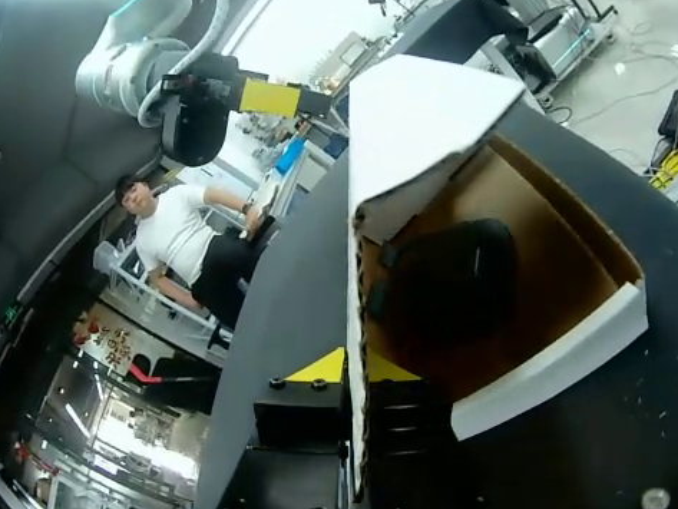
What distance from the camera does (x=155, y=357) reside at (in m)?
2.59

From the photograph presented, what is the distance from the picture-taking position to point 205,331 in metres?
3.05

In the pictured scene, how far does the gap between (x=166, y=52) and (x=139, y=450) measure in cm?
367.9

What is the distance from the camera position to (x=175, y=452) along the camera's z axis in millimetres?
2483

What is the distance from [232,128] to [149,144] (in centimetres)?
143.2

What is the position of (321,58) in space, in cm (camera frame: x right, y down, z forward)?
(-27.8, -284.0, 371.7)

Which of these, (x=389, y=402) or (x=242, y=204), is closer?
(x=389, y=402)

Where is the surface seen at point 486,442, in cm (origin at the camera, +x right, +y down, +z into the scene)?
(7.1, 9.3, 11.5)

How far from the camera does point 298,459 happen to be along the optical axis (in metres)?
0.06

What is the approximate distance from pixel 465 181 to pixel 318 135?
168.47 inches

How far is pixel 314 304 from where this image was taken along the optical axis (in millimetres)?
387

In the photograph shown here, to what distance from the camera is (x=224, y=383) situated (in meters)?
0.56

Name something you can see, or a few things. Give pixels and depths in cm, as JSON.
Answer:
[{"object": "dark phone stand", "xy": [452, 278], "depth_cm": 17.3}]

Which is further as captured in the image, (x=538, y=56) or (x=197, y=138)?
(x=538, y=56)

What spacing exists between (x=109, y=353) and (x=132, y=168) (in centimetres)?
252.9

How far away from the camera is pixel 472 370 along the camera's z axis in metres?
0.15

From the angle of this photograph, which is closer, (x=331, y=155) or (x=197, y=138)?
(x=197, y=138)

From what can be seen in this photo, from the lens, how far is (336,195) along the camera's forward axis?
574mm
